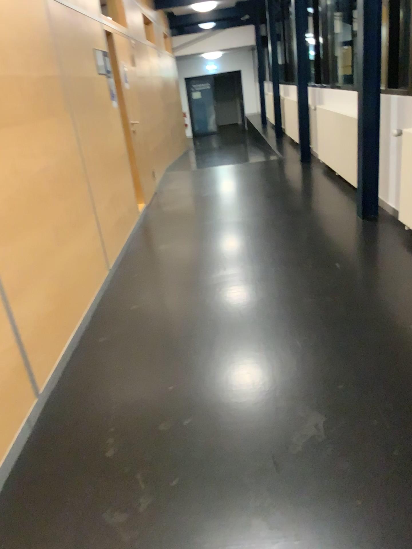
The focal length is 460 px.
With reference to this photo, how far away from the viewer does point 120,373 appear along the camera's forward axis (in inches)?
97.8

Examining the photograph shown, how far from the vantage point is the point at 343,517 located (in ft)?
5.01

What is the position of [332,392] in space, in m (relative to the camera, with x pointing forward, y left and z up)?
(2.11, -0.59, -0.58)

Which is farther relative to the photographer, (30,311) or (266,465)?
(30,311)

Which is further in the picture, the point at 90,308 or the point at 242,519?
the point at 90,308

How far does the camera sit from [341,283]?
3.14 m

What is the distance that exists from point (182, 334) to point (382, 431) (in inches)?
51.4

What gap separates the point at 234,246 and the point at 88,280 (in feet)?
4.59

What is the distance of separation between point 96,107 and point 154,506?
11.1ft

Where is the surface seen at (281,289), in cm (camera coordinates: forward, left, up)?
(319, -53, -15)

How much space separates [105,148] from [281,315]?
2.34 m

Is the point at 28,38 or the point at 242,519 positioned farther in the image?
the point at 28,38

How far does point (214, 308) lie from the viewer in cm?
305

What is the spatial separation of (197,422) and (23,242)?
123 cm

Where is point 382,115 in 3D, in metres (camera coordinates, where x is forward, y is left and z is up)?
(4.14, -1.61, 1.39)

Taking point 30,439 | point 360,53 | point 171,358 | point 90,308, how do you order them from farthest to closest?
point 360,53 → point 90,308 → point 171,358 → point 30,439

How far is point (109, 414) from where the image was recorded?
2176mm

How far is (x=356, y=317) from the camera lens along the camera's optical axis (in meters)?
2.71

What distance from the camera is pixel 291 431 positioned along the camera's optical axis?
192 centimetres

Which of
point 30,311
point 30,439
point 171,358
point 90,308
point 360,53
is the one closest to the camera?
point 30,439

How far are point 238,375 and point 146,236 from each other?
105 inches

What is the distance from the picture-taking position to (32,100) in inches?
101

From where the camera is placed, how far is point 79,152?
11.1ft
